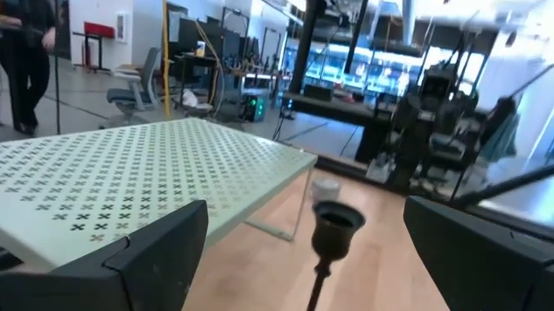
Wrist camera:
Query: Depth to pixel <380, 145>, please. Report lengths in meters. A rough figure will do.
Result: approximately 1.08 meters
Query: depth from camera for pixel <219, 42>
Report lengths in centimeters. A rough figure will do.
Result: approximately 477 centimeters
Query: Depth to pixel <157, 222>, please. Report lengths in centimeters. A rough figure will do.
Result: approximately 8 centimeters
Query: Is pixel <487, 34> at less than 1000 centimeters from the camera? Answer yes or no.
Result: yes
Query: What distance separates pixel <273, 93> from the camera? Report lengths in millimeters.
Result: approximately 5595 millimeters
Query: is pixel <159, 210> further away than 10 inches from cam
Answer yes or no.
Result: no
